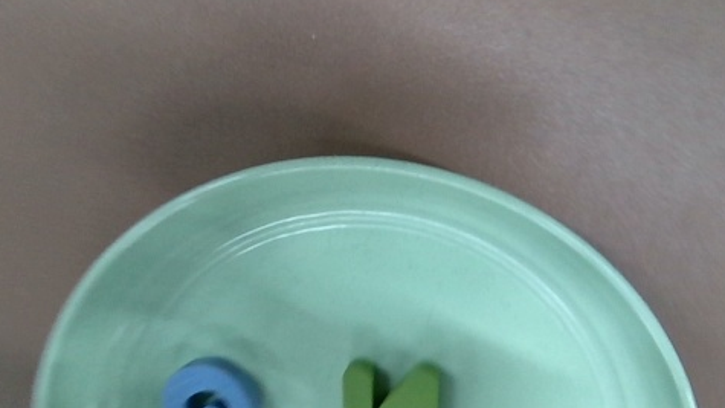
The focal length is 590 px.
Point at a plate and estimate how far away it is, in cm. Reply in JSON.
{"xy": [350, 246], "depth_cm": 17.7}
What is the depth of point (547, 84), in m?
0.163
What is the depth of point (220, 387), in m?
0.188
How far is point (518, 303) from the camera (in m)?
0.176
